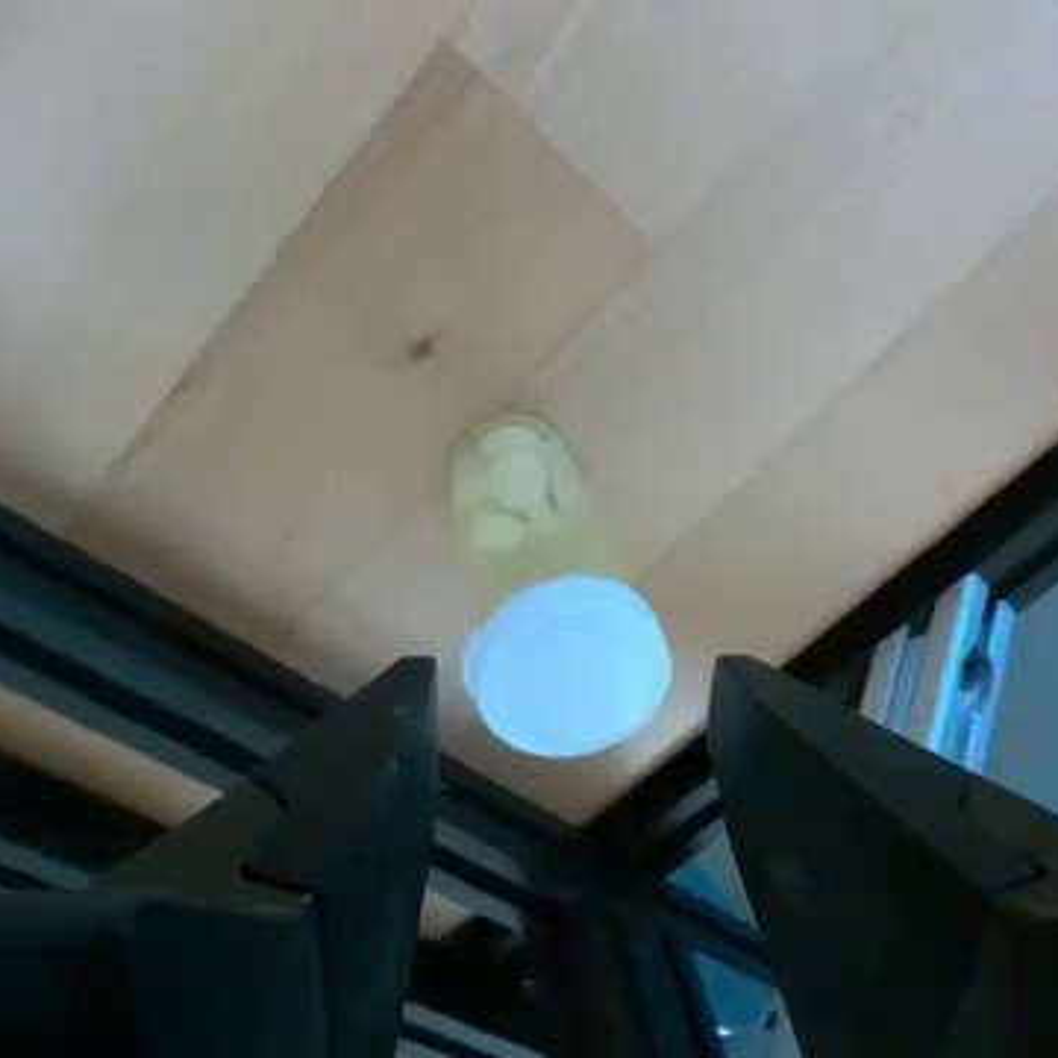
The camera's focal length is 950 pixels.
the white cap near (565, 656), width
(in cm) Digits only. 2.6
